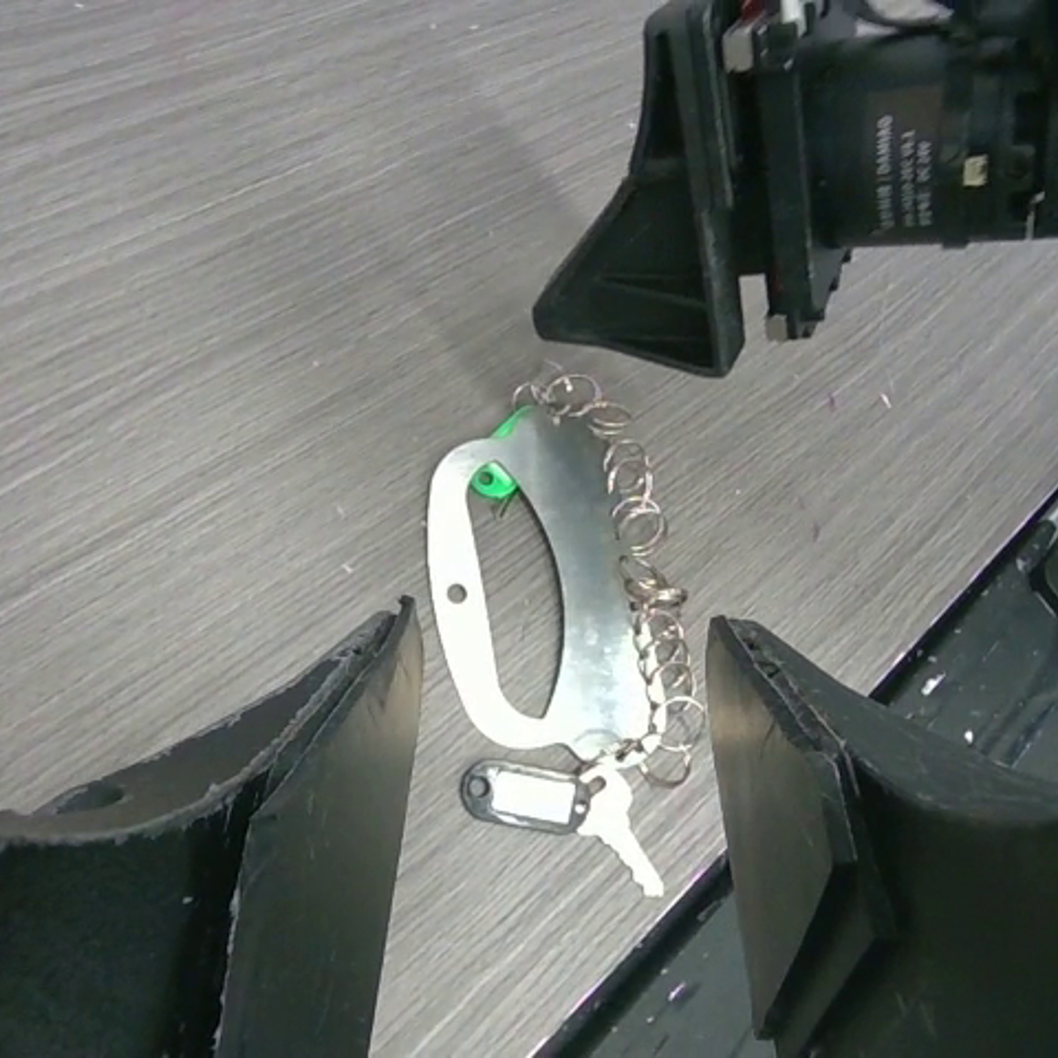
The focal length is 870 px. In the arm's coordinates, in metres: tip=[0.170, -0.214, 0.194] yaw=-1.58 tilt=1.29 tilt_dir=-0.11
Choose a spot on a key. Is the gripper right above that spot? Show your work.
Key: pixel (609, 810)
Spot straight below the gripper: (404, 767)
Gap right in the image ≈ 0.078 m
Gap up in the image ≈ -0.012 m
Image right, in the arm's axes = (cos(yaw), sin(yaw)) = (cos(-1.58), sin(-1.58)) = (-0.009, -1.000)
Image up, in the arm's axes = (-sin(yaw), cos(yaw)) = (1.000, -0.009)
Move = gap right · image right + gap up · image up = 0.078 · (-0.009, -1.000) + (-0.012) · (1.000, -0.009) = (-0.013, -0.078) m
Target = tip + move = (0.170, -0.214) + (-0.013, -0.078) = (0.157, -0.292) m
Length of the move = √((-0.013)² + (-0.078)²) = 0.079 m
Lined up (within 0.02 m)? 0.079 ≥ 0.02, so no
